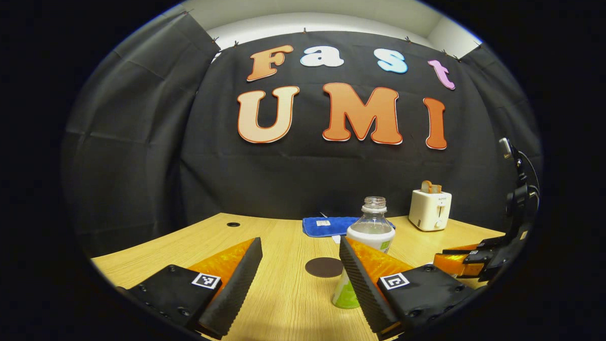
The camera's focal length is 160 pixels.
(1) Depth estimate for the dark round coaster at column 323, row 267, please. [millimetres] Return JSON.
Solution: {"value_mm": 298}
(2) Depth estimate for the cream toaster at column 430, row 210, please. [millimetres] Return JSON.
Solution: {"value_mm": 435}
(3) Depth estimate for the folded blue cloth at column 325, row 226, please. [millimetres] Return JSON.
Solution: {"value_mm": 567}
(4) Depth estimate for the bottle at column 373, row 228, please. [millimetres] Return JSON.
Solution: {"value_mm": 155}
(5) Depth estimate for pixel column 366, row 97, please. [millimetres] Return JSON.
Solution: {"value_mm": 629}
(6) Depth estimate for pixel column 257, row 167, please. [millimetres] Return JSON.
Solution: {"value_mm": 678}
